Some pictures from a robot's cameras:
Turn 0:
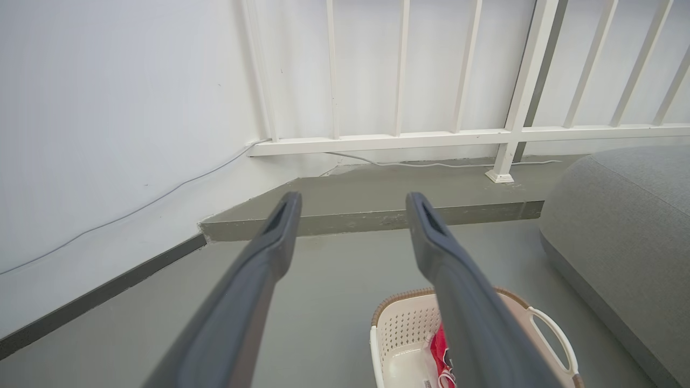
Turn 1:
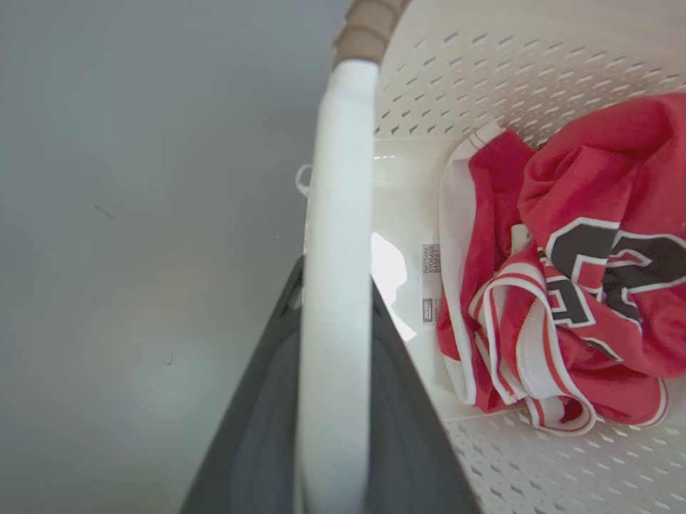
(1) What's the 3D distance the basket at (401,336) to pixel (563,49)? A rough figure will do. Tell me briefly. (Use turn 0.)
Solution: Around 43 inches, point to point.
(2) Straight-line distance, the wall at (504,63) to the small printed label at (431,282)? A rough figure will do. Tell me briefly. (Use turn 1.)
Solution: Straight line: 5 inches.
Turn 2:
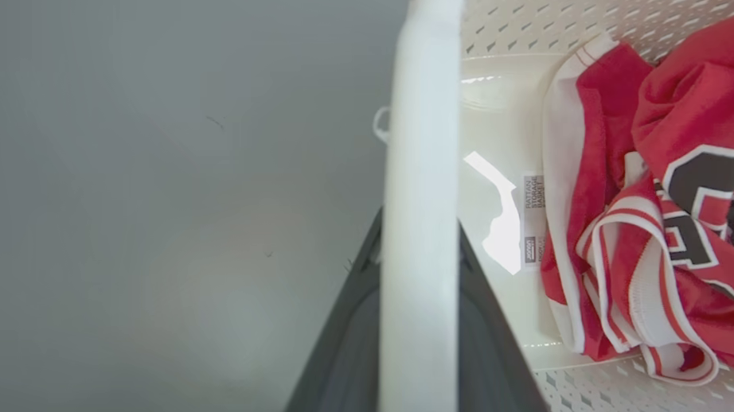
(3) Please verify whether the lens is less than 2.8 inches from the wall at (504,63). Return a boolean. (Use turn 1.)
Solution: false
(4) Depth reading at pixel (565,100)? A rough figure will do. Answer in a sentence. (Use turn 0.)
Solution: Its depth is about 39 inches.
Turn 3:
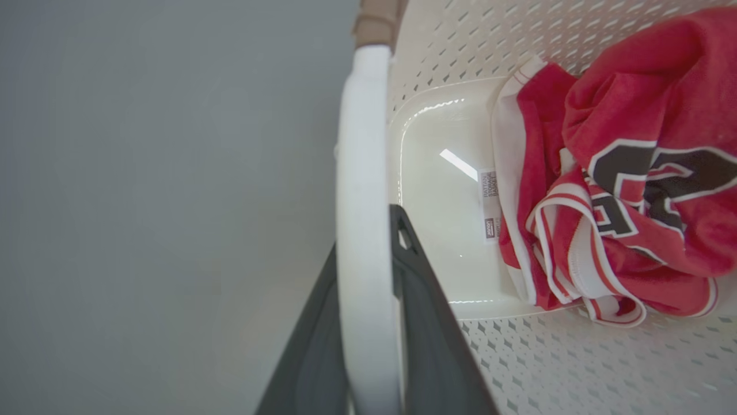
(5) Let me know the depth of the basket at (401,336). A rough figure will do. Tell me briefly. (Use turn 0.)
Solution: Roughly 20 inches.
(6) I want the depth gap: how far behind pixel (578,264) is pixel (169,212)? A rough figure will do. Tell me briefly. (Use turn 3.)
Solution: About 4 inches further away.
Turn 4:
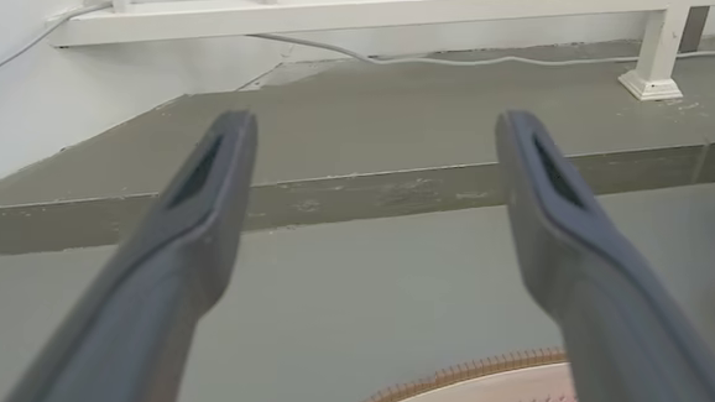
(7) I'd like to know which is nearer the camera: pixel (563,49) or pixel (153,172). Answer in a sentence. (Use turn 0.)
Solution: It's pixel (153,172).
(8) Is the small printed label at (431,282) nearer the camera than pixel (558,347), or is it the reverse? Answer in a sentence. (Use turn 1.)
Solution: It looks like pixel (558,347) is nearer.
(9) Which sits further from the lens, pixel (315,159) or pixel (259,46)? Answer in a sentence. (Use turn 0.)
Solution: Pixel (315,159) is the farther one.
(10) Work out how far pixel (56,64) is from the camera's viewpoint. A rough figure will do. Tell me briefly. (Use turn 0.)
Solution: About 18 inches.
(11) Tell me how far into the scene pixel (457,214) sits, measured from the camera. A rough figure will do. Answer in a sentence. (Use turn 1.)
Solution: It's about 9 inches away.
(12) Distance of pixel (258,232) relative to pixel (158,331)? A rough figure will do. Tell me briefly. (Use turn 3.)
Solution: Somewhere around 5 inches.
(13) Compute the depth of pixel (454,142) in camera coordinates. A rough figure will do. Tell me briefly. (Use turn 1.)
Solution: 9 inches or so.
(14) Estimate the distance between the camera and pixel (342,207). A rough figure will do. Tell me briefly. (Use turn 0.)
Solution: Roughly 33 inches from the viewpoint.
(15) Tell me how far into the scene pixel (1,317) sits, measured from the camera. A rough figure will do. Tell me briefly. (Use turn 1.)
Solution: Depth: 8 inches.
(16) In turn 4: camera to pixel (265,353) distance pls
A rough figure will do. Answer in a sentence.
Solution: The depth is 27 inches.
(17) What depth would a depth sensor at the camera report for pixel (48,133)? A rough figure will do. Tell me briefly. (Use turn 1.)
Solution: About 8 inches.
